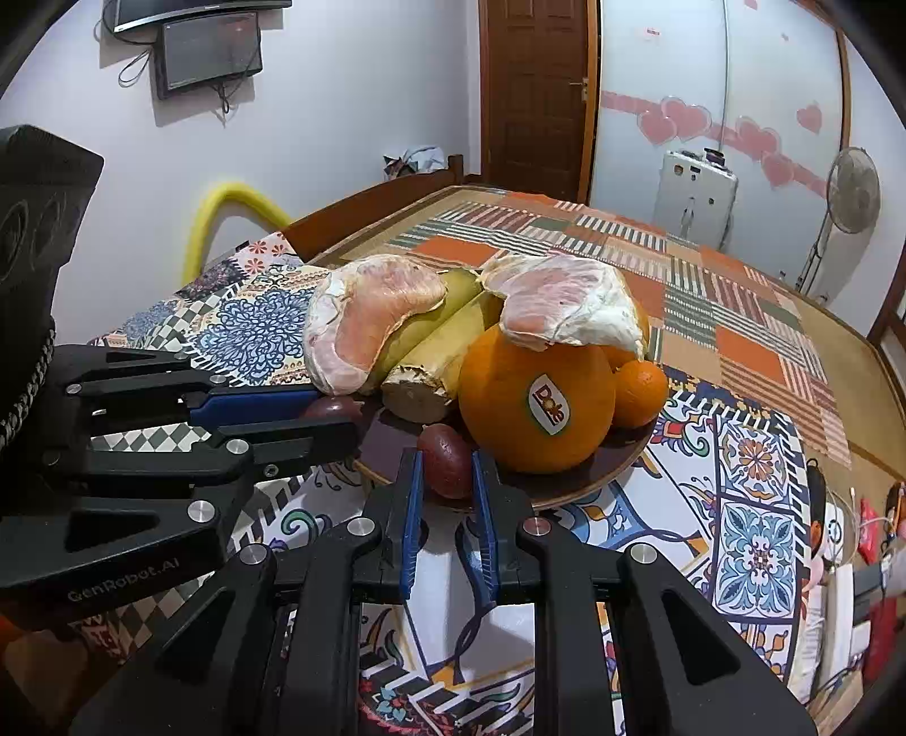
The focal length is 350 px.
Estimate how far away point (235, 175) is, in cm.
97.0
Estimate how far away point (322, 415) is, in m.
0.123
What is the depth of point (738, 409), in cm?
17.7
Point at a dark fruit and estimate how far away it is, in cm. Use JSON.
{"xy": [448, 459], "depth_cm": 11.9}
